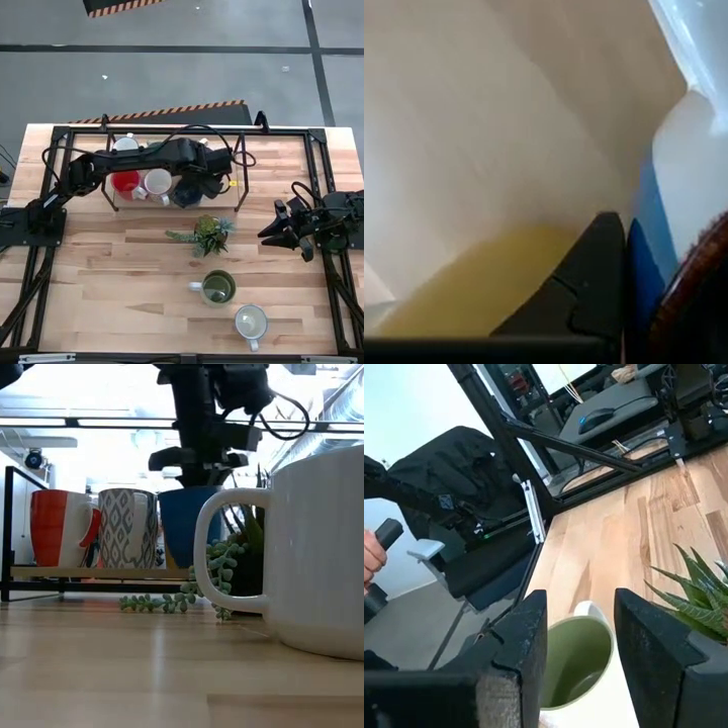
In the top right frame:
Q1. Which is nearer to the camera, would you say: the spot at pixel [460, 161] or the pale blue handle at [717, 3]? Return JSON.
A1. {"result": "pale blue handle at [717, 3]"}

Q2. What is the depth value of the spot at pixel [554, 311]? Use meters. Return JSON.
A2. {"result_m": 0.066}

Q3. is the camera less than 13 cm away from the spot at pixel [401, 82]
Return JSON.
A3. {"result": false}

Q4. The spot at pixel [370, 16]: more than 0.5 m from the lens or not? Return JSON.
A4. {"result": false}

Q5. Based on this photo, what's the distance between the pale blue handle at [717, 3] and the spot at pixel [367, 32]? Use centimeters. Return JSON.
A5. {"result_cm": 15.1}

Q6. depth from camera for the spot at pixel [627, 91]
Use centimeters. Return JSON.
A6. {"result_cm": 16.3}

